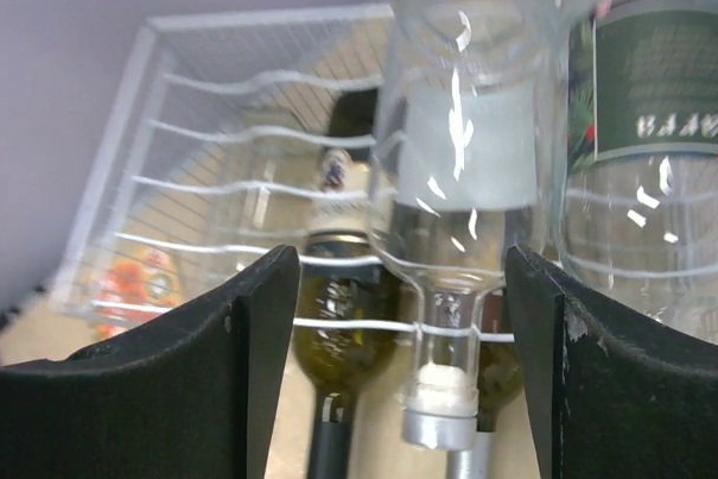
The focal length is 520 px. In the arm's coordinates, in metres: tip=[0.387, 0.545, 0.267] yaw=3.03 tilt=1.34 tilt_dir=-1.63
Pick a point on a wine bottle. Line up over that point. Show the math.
Wine bottle: pixel (347, 294)
Going straight down, the gripper lands at: (447, 326)
Offset right in the picture ≈ -0.073 m
Offset up in the picture ≈ 0.037 m
Picture right, in the arm's axes = (cos(yaw), sin(yaw)) = (cos(3.03), sin(3.03)) = (-0.994, 0.111)
Picture up, in the arm's axes = (-sin(yaw), cos(yaw)) = (-0.111, -0.994)
Move = offset right · picture right + offset up · picture up = -0.073 · (-0.994, 0.111) + 0.037 · (-0.111, -0.994) = (0.068, -0.045) m
Target = tip + move = (0.387, 0.545) + (0.068, -0.045) = (0.455, 0.500) m
Distance to move = √(0.068² + (-0.045)²) = 0.082 m
Lined up before the move (within 0.02 m)? 0.082 ≥ 0.02, so no
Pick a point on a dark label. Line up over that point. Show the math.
Dark label: pixel (665, 86)
Going straight down, the gripper lands at: (447, 326)
Offset right in the picture ≈ 0.098 m
Offset up in the picture ≈ 0.082 m
Picture right, in the arm's axes = (cos(yaw), sin(yaw)) = (cos(3.03), sin(3.03)) = (-0.994, 0.111)
Picture up, in the arm's axes = (-sin(yaw), cos(yaw)) = (-0.111, -0.994)
Move = offset right · picture right + offset up · picture up = 0.098 · (-0.994, 0.111) + 0.082 · (-0.111, -0.994) = (-0.107, -0.071) m
Target = tip + move = (0.387, 0.545) + (-0.107, -0.071) = (0.280, 0.474) m
Distance to move = √((-0.107)² + (-0.071)²) = 0.128 m
Lined up before the move (within 0.02 m)? 0.128 ≥ 0.02, so no
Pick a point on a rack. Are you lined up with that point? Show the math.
Rack: pixel (221, 68)
Going straight down, the gripper lands at: (447, 326)
Offset right in the picture ≈ -0.177 m
Offset up in the picture ≈ 0.215 m
Picture right, in the arm's axes = (cos(yaw), sin(yaw)) = (cos(3.03), sin(3.03)) = (-0.994, 0.111)
Picture up, in the arm's axes = (-sin(yaw), cos(yaw)) = (-0.111, -0.994)
Move = offset right · picture right + offset up · picture up = -0.177 · (-0.994, 0.111) + 0.215 · (-0.111, -0.994) = (0.152, -0.233) m
Target = tip + move = (0.387, 0.545) + (0.152, -0.233) = (0.539, 0.312) m
Distance to move = √(0.152² + (-0.233)²) = 0.278 m
Lined up (within 0.02 m)? 0.278 ≥ 0.02, so no
